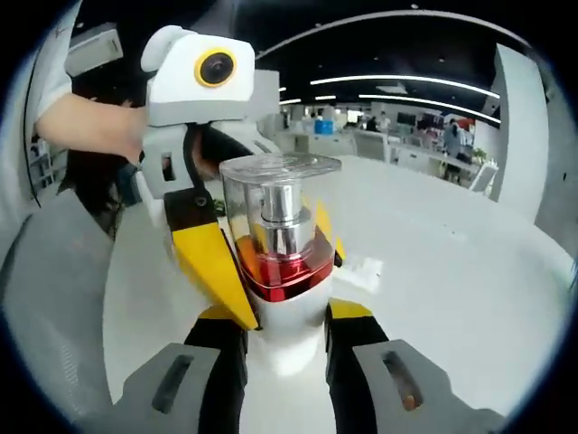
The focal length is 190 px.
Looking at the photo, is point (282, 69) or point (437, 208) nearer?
point (437, 208)

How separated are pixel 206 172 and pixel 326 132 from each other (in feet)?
10.260

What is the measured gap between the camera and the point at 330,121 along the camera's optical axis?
2.815 m

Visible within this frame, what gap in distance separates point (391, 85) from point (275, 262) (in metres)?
6.053

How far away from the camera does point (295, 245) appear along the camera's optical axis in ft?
0.219

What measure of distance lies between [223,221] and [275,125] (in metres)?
4.109

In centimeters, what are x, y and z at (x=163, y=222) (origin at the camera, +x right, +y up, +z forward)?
(-6.5, -0.3, 8.6)

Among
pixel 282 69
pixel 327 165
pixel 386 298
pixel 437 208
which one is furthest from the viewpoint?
pixel 282 69

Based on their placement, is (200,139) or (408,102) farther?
(408,102)

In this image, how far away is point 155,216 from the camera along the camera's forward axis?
0.282 feet

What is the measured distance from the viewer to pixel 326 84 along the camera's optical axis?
15.083 ft

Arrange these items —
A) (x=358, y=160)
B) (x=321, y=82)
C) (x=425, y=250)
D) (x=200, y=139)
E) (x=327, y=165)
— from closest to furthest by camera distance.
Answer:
(x=327, y=165) < (x=200, y=139) < (x=425, y=250) < (x=358, y=160) < (x=321, y=82)

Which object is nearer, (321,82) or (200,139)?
(200,139)

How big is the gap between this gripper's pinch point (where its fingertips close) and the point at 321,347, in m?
0.075

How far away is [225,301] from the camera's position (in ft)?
0.239

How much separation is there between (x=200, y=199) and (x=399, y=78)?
217.06 inches

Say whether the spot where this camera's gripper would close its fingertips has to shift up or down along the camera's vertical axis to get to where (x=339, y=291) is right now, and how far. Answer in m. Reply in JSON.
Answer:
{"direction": "down", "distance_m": 0.033}

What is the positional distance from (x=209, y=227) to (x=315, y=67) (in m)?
5.436

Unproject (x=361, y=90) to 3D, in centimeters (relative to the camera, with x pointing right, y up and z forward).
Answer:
(223.0, 374.6, 443.5)

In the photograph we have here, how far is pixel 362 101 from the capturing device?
4.598m

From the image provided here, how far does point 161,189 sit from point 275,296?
3.18 inches

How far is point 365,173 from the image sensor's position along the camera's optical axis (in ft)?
2.360

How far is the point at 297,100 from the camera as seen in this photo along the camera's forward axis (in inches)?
200.94

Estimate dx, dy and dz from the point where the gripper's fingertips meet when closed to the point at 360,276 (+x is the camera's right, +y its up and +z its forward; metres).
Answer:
(0.081, -0.017, 0.090)

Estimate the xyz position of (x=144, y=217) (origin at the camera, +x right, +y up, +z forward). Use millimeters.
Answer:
(-384, 1, 415)

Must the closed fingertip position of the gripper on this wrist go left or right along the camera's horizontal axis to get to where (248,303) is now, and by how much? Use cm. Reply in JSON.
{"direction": "left", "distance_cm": 2.8}

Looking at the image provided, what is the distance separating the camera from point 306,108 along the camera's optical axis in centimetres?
506.4
